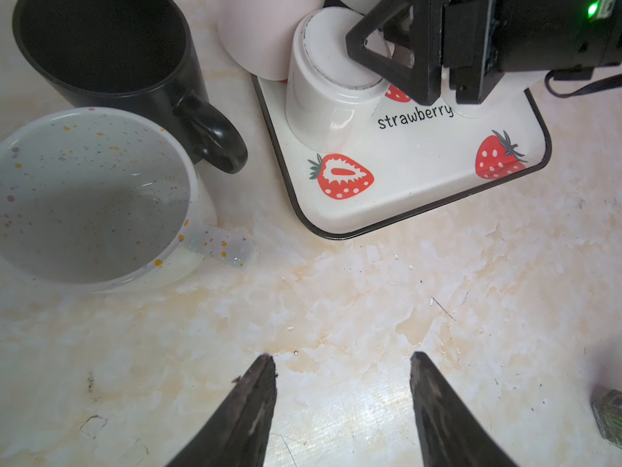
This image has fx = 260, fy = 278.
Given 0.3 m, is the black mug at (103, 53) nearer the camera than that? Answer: yes
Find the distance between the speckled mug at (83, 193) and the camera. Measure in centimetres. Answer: About 19.0 cm from the camera.
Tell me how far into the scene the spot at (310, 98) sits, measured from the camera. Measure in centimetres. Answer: 20.3 cm or so.
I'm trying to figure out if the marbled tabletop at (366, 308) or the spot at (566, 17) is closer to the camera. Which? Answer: The nearer one is the spot at (566, 17).
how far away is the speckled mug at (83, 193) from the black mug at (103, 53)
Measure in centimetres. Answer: roughly 9.1 cm
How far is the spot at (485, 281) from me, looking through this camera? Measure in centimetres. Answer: Close to 27.5 cm.
